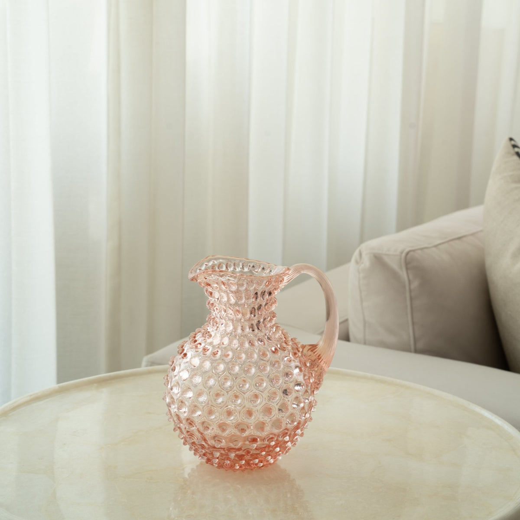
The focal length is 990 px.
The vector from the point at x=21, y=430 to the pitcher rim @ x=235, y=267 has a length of 1 ft.
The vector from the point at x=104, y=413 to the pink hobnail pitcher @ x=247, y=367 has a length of 1 ft.
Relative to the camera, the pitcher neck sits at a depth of 4 ft.
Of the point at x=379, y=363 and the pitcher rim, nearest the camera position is the pitcher rim.
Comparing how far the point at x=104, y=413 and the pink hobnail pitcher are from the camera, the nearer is the pink hobnail pitcher.
